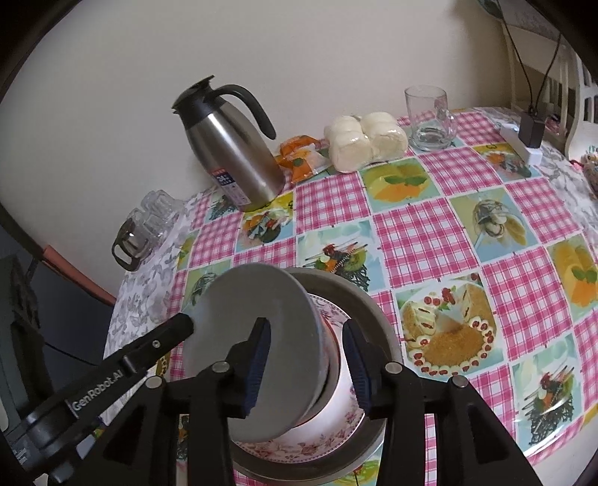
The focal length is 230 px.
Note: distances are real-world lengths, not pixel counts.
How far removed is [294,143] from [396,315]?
401 mm

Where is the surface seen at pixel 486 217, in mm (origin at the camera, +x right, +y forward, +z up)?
(259, 243, 65)

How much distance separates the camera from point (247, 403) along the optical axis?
0.228 ft

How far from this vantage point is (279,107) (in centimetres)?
44.7

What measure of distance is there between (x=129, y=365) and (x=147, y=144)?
66.5 cm

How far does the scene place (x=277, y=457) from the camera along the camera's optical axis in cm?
15.7

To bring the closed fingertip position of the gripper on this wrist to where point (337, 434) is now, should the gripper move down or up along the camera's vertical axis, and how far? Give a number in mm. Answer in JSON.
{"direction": "down", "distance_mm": 114}

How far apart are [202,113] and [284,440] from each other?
459 millimetres

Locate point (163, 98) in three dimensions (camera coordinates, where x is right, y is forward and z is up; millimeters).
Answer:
(-349, 384, 413)

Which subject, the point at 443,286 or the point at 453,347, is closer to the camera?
the point at 453,347

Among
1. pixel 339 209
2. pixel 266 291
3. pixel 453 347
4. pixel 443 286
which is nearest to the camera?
pixel 266 291

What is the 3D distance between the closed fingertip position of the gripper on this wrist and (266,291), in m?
0.03

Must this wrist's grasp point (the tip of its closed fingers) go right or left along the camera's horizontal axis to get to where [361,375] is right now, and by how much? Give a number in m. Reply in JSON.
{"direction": "right", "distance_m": 0.022}

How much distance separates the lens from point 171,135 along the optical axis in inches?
18.60

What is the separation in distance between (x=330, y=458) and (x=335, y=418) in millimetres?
42

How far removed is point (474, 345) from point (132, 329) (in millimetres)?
645

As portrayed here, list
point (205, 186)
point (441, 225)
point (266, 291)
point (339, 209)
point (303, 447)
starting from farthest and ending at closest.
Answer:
point (205, 186) > point (339, 209) > point (441, 225) > point (303, 447) > point (266, 291)

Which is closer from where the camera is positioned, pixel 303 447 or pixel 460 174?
pixel 303 447

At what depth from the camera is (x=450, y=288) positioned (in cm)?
22.6

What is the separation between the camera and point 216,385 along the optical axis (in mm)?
68

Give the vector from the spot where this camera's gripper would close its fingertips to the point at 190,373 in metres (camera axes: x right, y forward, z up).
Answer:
(-0.082, 0.007, -0.042)

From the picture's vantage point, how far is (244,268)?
0.485ft

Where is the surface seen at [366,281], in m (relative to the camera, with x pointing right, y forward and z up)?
(0.078, 0.275, -0.022)

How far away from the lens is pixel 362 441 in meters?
0.14

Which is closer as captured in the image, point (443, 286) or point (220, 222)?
point (443, 286)

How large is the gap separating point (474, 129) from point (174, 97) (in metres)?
0.70

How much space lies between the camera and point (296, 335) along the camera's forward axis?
115 millimetres
